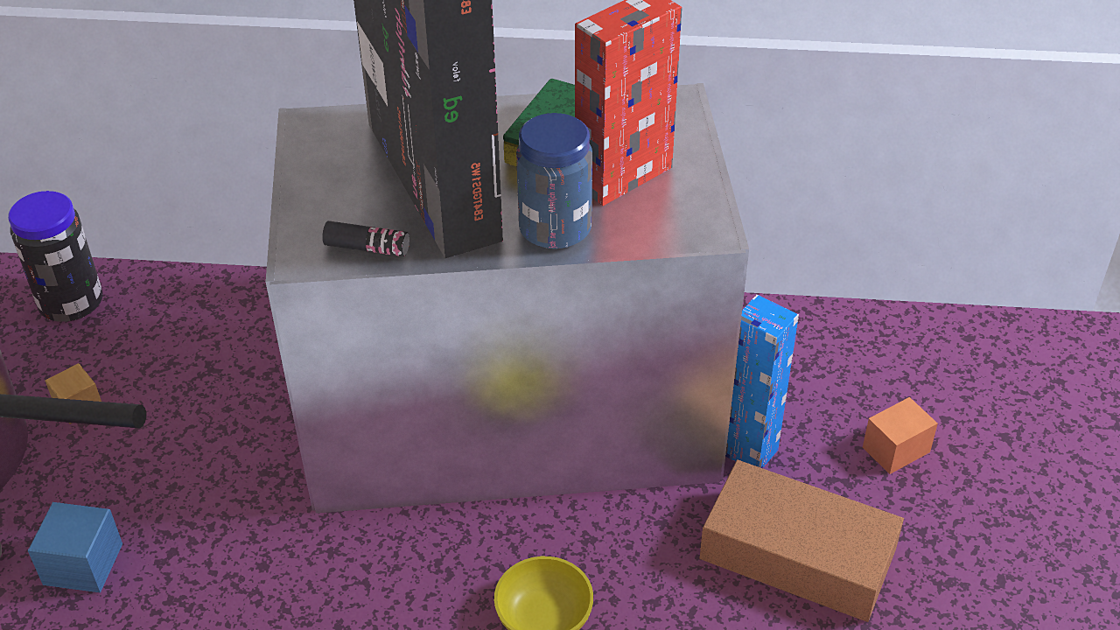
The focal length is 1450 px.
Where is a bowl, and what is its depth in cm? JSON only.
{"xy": [543, 595], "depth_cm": 133.7}
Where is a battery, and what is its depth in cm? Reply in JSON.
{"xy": [366, 238], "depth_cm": 120.9}
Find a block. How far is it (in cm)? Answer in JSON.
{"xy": [899, 435], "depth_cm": 141.9}
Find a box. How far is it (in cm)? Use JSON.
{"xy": [628, 92], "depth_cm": 119.8}
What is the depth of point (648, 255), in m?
1.219
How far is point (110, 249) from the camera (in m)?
2.099
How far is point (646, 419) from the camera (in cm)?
135.8
